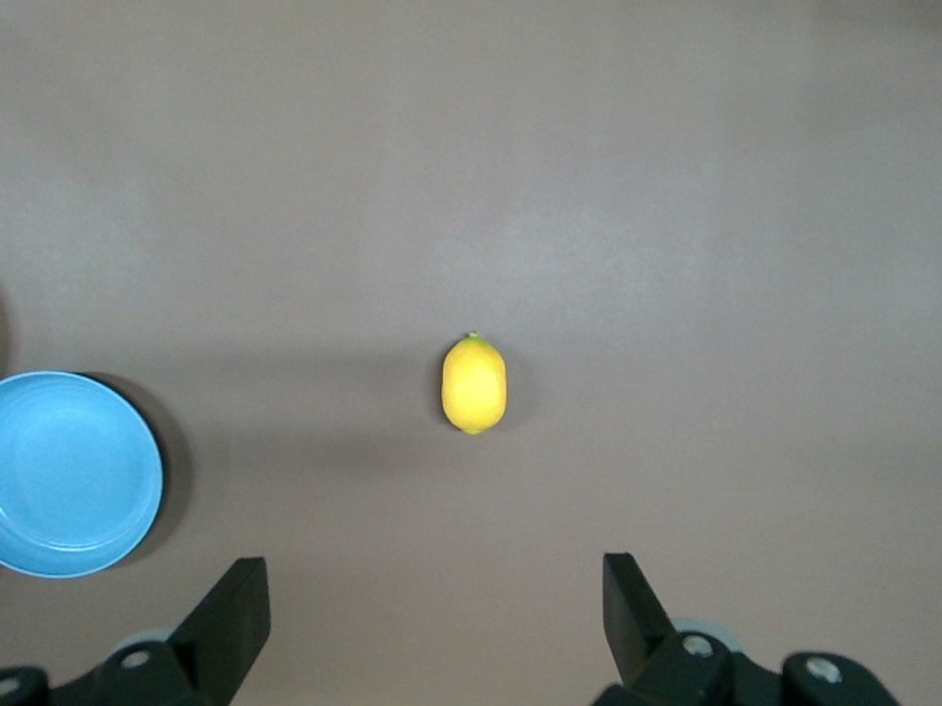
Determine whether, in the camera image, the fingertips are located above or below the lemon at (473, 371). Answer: Below.
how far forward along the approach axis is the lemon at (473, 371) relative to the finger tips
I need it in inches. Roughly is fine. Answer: 13 inches.
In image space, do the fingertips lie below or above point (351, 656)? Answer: Above.
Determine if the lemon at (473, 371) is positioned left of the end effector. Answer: No.
